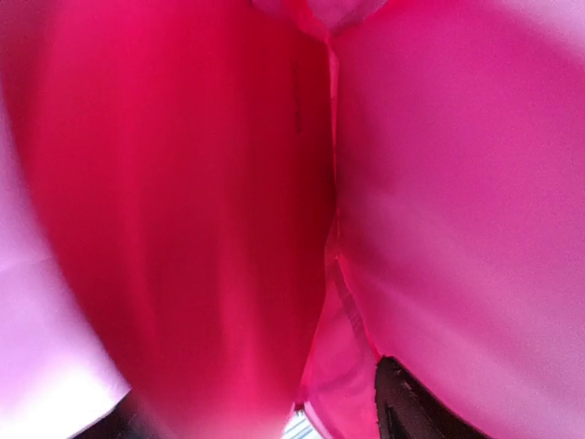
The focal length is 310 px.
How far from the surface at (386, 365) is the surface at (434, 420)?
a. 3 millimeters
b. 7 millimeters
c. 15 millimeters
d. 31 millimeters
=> d.
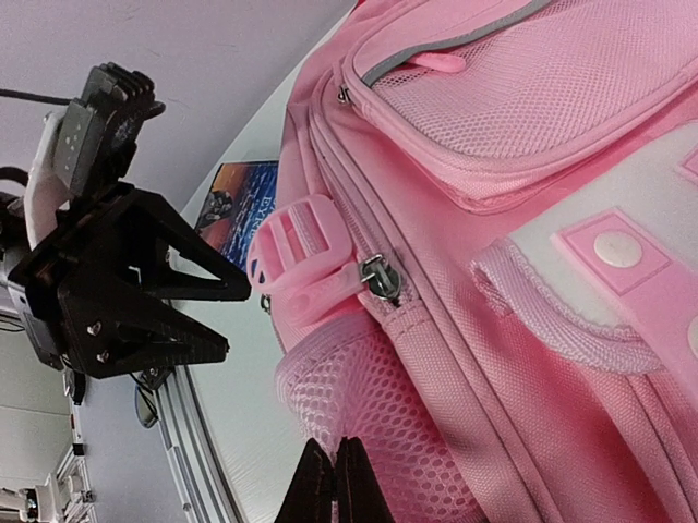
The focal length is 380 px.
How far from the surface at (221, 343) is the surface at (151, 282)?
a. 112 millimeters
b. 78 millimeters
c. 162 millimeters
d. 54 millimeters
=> b.
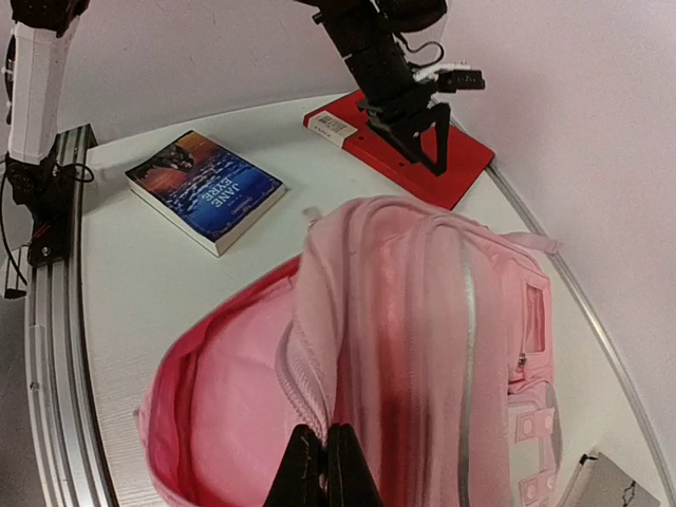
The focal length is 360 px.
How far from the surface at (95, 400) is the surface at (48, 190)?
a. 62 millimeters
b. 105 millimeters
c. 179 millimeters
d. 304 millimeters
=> d.
